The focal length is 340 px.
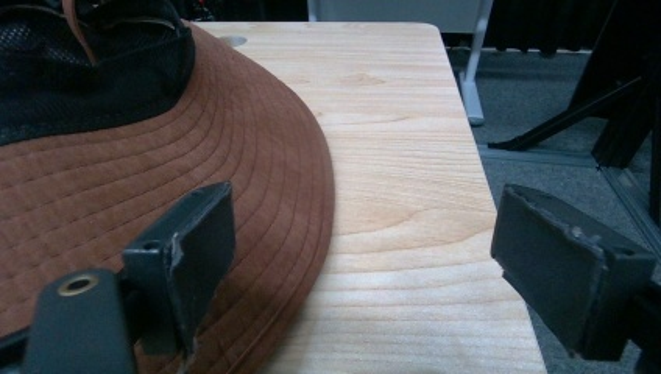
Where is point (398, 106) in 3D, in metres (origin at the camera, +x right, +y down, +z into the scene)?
(0.054, -0.063, 0.266)

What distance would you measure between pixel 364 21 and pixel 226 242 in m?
1.72

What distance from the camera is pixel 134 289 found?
64mm

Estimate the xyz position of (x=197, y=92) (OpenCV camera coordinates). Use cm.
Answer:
(-7.0, -5.0, 17.9)

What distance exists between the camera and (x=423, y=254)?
0.16 m

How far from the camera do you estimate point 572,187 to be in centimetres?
107.4

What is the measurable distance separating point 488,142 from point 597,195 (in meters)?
0.38

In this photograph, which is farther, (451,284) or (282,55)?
(282,55)

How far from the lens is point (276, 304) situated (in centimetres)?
13.4

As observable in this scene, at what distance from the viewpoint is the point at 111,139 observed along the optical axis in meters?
0.13

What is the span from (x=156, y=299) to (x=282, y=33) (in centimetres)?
41.5

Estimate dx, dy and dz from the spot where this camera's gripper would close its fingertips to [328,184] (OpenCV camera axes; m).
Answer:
(-0.010, -0.008, 0.080)

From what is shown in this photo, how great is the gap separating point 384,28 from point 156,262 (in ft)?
1.40

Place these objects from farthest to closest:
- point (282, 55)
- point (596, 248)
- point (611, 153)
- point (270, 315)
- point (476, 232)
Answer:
point (611, 153) → point (282, 55) → point (476, 232) → point (270, 315) → point (596, 248)

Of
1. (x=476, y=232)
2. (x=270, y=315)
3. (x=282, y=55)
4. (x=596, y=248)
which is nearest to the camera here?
(x=596, y=248)

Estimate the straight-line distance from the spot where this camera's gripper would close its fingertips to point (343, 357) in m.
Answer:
0.06

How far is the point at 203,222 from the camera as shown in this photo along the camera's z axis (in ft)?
0.25

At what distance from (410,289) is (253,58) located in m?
0.30

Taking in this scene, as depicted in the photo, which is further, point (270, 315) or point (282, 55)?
point (282, 55)

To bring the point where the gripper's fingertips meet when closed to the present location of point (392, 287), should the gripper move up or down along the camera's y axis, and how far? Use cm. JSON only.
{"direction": "down", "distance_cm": 3.6}

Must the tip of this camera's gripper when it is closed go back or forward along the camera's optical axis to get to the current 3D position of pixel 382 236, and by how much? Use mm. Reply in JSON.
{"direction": "forward", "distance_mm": 53}

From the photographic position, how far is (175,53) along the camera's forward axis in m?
0.16

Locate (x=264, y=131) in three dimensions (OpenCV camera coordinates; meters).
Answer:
(-0.040, -0.034, 0.209)

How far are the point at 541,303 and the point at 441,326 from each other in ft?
0.19

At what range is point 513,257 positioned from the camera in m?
0.09

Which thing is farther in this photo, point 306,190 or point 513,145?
point 513,145

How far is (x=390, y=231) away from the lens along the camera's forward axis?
0.549 ft
